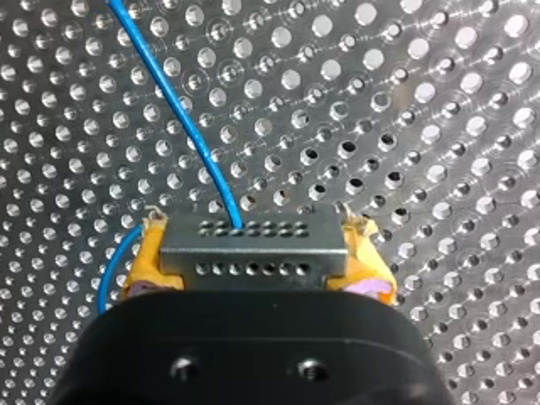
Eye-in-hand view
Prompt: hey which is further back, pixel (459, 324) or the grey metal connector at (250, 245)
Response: Pixel (459, 324).

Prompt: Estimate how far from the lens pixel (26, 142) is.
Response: 0.304 metres.

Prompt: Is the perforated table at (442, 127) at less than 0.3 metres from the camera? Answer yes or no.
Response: Yes.

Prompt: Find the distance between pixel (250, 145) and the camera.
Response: 0.272 metres.

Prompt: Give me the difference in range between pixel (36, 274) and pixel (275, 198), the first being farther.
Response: 0.066 metres.

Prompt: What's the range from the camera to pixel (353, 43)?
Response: 0.241 metres.

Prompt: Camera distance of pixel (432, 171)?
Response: 0.256 metres.

